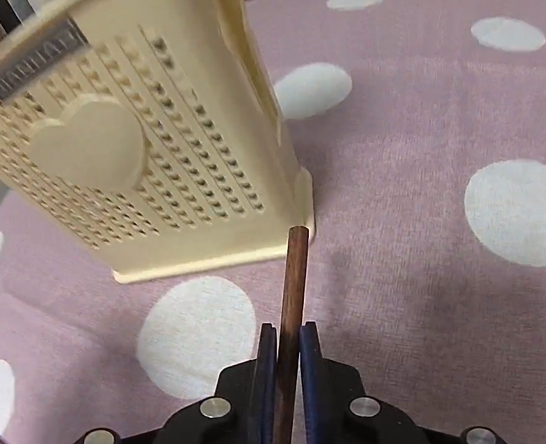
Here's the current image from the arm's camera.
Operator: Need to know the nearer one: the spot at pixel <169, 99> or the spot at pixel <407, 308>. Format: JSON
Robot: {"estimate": "spot at pixel <169, 99>"}
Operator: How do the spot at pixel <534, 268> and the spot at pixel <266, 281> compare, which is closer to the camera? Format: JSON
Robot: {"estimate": "spot at pixel <534, 268>"}
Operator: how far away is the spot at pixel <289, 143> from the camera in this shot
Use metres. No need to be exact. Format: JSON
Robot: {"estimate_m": 0.19}
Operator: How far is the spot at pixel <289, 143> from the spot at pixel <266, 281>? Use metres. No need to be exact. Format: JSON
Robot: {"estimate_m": 0.07}
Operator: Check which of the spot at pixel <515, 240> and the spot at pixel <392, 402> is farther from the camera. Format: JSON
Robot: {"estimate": "spot at pixel <515, 240>"}
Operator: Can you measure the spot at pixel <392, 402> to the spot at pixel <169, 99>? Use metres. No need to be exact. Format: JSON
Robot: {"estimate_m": 0.14}
